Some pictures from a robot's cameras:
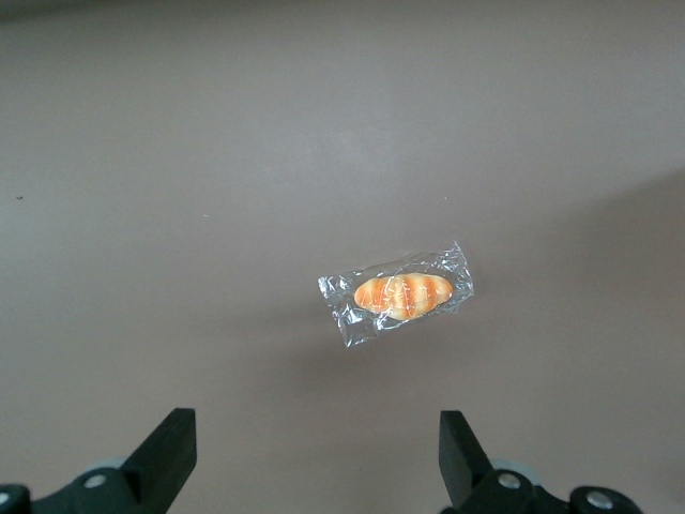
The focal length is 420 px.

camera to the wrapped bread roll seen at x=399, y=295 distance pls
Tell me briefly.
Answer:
The depth is 57.2 centimeters.
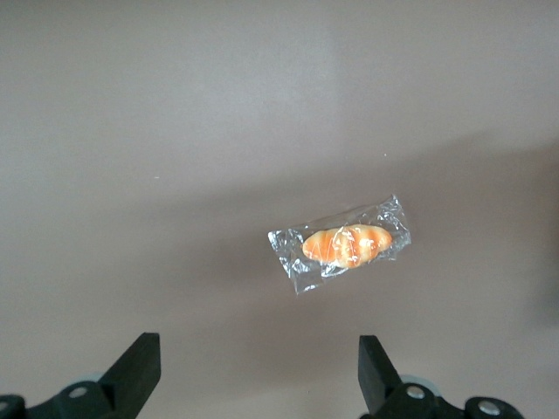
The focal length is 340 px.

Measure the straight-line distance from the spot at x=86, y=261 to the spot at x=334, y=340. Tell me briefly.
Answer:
Approximately 42.1 centimeters.
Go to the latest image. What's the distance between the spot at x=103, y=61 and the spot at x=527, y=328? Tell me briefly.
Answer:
Estimated: 80.3 centimeters.
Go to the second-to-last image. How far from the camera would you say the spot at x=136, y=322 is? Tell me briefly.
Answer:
I'd say 61.2 centimeters.
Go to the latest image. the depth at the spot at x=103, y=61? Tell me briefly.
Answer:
Looks like 46.2 centimeters.
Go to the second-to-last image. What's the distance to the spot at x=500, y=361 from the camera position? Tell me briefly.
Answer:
The camera is 60.9 centimeters from the spot at x=500, y=361.
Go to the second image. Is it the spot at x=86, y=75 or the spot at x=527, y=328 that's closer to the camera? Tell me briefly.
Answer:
Going with the spot at x=86, y=75.
